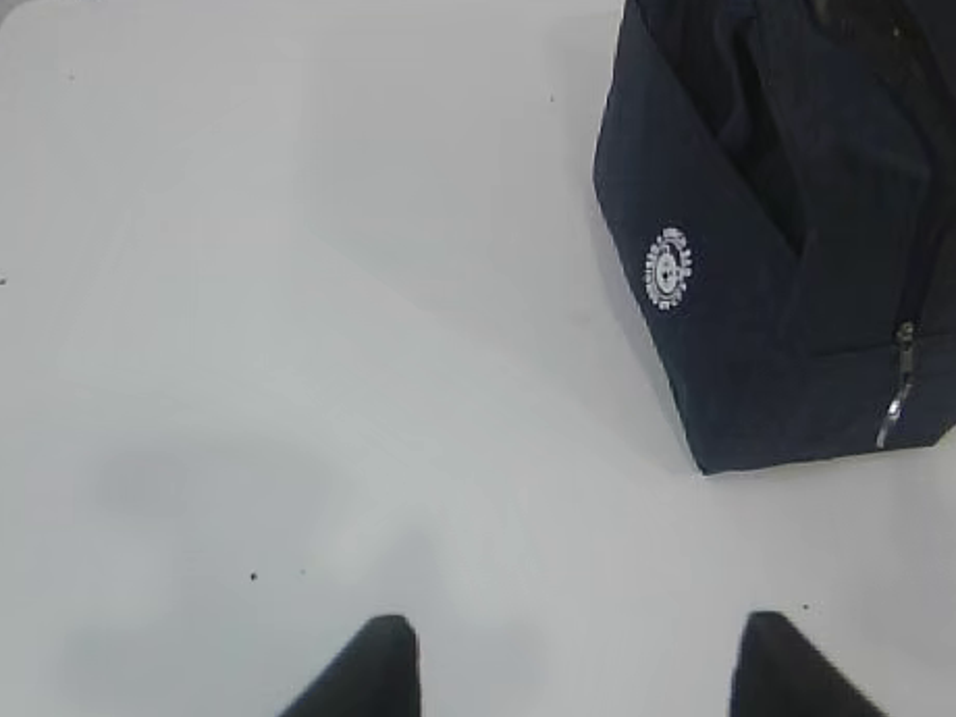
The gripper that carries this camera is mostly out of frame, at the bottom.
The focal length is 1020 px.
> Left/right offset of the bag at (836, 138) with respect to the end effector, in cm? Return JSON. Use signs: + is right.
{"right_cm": 8.1}
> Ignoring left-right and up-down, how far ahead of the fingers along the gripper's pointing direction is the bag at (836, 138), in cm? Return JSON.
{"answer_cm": 22.2}
